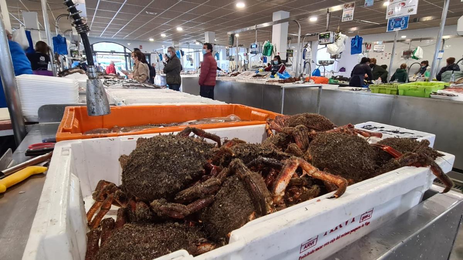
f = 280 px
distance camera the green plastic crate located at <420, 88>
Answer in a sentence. The camera's distance to the green plastic crate located at <420, 88> comes out to 10.1ft.
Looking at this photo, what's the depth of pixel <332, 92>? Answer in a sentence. As far as I can tell, pixel <332, 92> is 13.7ft from the camera.
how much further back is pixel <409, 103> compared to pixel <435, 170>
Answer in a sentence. Subtracting the depth of pixel <435, 170> from that of pixel <409, 103> gives 6.4ft.
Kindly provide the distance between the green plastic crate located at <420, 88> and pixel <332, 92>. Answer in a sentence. Pixel <332, 92> lies at a distance from the green plastic crate located at <420, 88> of about 4.2ft.
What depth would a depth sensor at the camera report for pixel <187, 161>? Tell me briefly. Looking through the camera, pixel <187, 161> is about 3.9ft away.
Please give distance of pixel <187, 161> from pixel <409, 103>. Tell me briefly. The distance of pixel <187, 161> from pixel <409, 103> is about 10.0ft.
